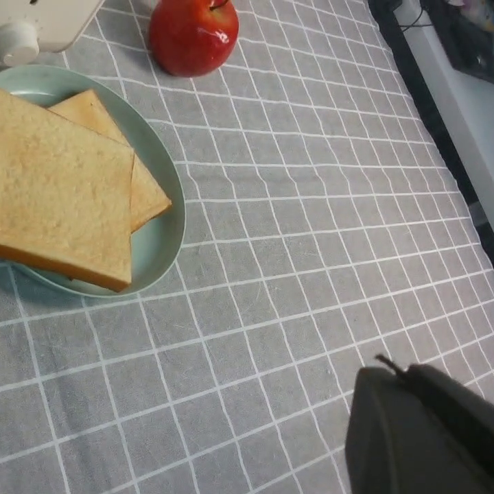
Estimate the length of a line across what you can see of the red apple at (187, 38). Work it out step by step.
Physical span ~ 7.8 cm
Opposite edges: (149, 38), (236, 38)
Span in the image = 236 - 149 = 87 px
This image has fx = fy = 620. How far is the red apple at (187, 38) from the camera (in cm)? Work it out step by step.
Distance = focal length * physical span / span in the image = 620 * 7.8 / 87 = 55.6 cm
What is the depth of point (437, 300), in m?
0.82
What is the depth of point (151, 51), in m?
0.60
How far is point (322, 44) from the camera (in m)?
0.88
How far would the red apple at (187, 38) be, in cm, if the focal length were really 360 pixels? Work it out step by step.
Distance = focal length * physical span / span in the image = 360 * 7.8 / 87 = 32.3 cm
